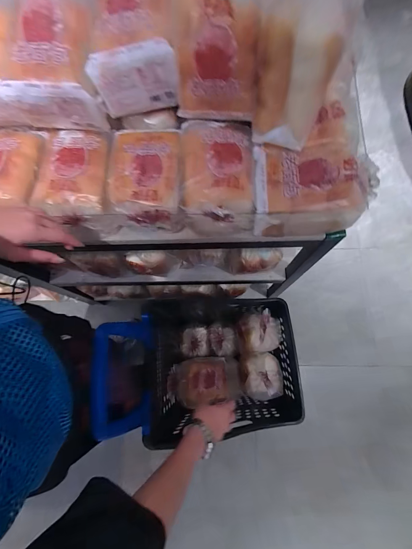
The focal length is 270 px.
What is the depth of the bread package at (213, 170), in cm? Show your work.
Edges: (215, 121), (216, 236)
True size ≈ 22.8 cm
Apparent size = √((216 − 215)² + (236 − 121)²) = 115 px
Depth = focal length × true size ÷ apparent size = 270 × 22.8 ÷ 115 = 53.5 cm
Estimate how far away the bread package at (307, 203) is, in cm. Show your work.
Edges: (254, 184), (378, 184)
True size ≈ 24.1 cm
Apparent size = 378 − 254 = 124 px
Depth = focal length × true size ÷ apparent size = 270 × 24.1 ÷ 124 = 52.5 cm
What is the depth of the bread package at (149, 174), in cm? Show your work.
Edges: (145, 130), (146, 227)
True size ≈ 19.7 cm
Apparent size = √((146 − 145)² + (227 − 130)²) = 97 px
Depth = focal length × true size ÷ apparent size = 270 × 19.7 ÷ 97 = 54.8 cm
